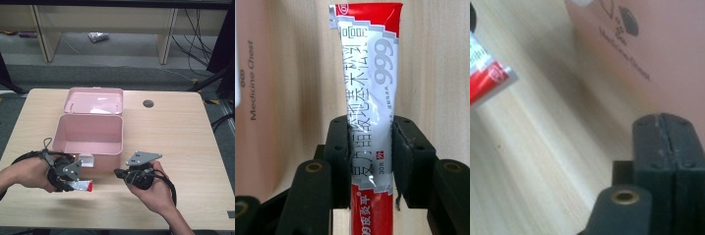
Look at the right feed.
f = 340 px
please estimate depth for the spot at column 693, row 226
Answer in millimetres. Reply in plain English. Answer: The spot at column 693, row 226 sits 77 mm from the camera.
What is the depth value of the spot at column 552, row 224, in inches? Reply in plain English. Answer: Looking through the camera, the spot at column 552, row 224 is about 7.5 in away.
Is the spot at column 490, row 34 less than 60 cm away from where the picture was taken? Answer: Yep
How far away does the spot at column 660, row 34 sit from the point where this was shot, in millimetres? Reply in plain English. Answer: From the lens, the spot at column 660, row 34 is about 149 mm away.
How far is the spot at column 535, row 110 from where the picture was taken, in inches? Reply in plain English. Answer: The z-distance from the camera to the spot at column 535, row 110 is 9.6 in.
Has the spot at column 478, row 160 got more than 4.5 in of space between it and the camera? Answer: Yep
